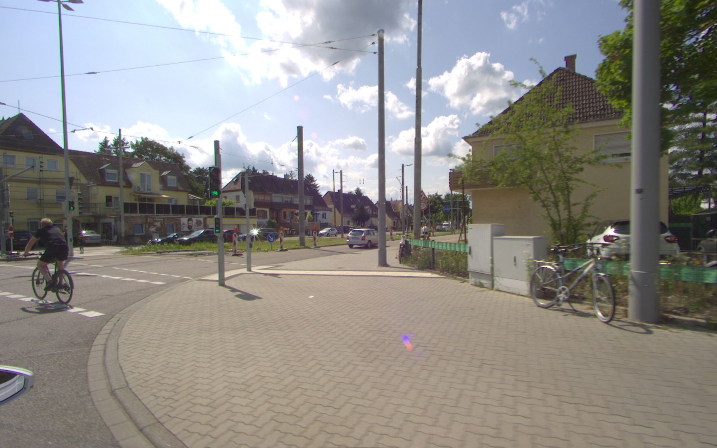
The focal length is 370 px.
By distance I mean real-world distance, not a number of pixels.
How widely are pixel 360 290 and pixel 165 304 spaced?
4.16 metres

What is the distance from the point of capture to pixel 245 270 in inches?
537

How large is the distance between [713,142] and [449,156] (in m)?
41.6

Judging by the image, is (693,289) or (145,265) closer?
(693,289)

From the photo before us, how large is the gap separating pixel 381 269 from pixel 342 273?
5.01 ft

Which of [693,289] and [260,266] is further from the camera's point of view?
[260,266]

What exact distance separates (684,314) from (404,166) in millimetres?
39908

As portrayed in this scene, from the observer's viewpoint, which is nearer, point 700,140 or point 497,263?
point 497,263

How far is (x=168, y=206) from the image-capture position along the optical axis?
1637 inches

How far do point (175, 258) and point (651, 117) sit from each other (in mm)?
19395

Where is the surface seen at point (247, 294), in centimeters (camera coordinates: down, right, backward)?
(141, -256, -843)

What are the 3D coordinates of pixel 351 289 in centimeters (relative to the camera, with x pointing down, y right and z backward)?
(134, -16, -870)

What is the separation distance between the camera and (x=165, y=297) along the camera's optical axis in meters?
8.33

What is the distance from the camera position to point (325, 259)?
1788 centimetres

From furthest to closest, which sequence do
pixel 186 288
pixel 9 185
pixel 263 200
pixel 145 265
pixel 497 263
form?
pixel 263 200
pixel 9 185
pixel 145 265
pixel 186 288
pixel 497 263

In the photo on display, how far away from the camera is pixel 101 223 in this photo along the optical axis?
131 ft

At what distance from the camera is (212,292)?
350 inches

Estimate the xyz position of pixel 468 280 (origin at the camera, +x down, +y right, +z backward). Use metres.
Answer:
(1.20, 2.75, -9.17)

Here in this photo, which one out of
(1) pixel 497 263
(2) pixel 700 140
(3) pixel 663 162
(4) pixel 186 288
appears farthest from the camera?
(2) pixel 700 140

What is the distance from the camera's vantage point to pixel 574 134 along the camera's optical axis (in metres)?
8.45

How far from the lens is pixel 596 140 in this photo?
18.3 metres

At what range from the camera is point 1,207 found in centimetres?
3373

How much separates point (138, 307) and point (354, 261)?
387 inches
